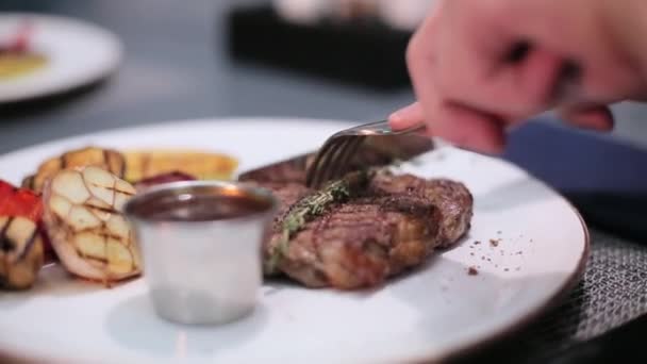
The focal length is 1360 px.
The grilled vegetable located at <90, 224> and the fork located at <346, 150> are 0.145 m apart.
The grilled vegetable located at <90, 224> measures 0.053 m across.
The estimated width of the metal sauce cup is 0.058 m.
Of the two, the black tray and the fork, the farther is the black tray.
